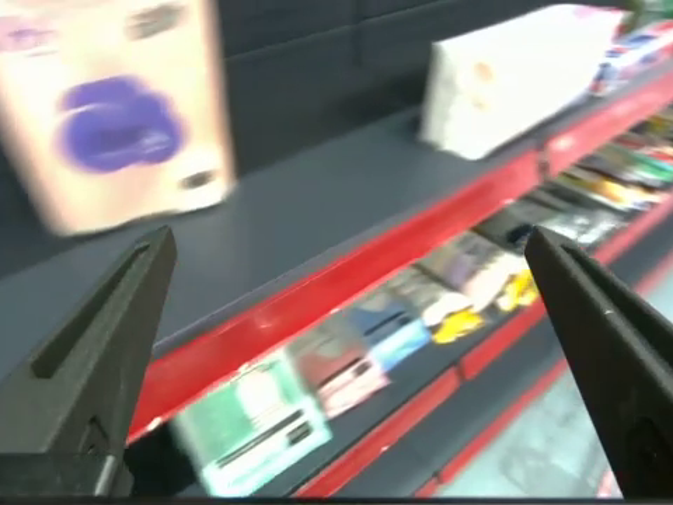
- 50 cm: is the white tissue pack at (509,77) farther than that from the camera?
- No.
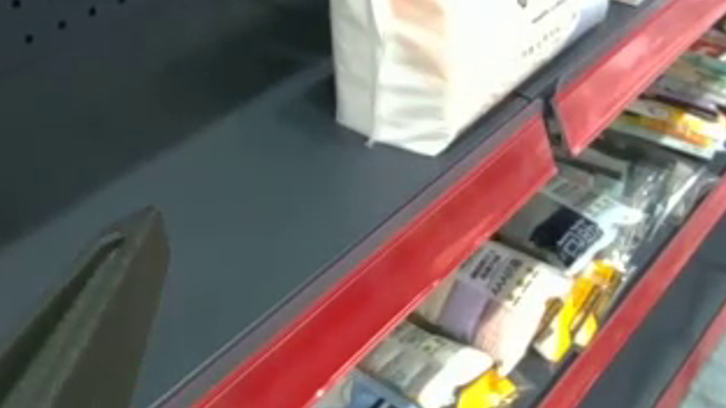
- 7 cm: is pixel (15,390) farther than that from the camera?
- Yes.
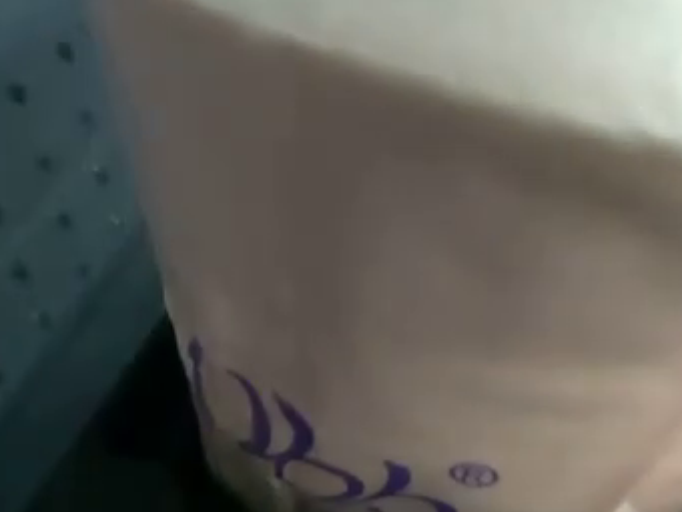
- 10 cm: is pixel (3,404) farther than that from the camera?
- Yes.
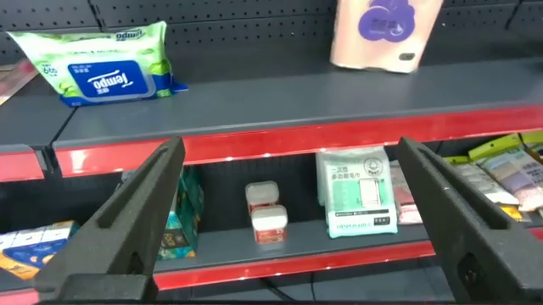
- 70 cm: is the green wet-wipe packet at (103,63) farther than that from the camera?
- No.
